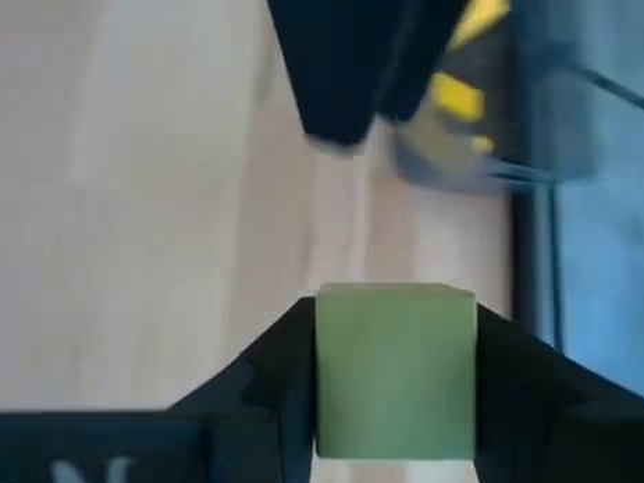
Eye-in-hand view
the light green block @ [394, 327], width
Use centimetres. Reply in plain English. That'd be about 2.9 cm.
What's the camera's distance to the light green block @ [394, 327]? Use centimetres. Reply in plain English. About 8.6 cm.
what is distance of the yellow block @ [456, 96] to the camera
Use centimetres. Reply in plain English. Its depth is about 36.2 cm.
What's the as-the-crow-flies distance from the yellow block @ [456, 96] to the light green block @ [394, 327]? Use centimetres. Reply in plain English. That's roughly 32.1 cm.
